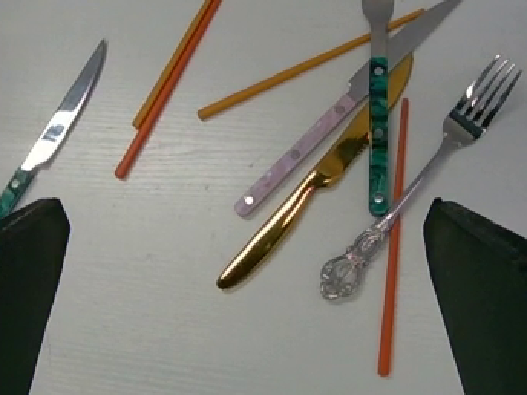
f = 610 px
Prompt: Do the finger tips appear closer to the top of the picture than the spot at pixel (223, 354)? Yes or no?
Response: yes

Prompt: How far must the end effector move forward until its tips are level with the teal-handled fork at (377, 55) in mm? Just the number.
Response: 243

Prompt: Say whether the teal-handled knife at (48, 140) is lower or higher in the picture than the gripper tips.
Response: higher

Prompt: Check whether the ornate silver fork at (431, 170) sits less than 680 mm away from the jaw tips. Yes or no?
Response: yes

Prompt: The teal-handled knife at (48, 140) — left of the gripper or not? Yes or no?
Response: yes

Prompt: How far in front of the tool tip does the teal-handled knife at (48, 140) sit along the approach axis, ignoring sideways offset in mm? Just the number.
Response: 214

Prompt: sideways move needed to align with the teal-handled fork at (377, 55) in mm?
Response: right: 96

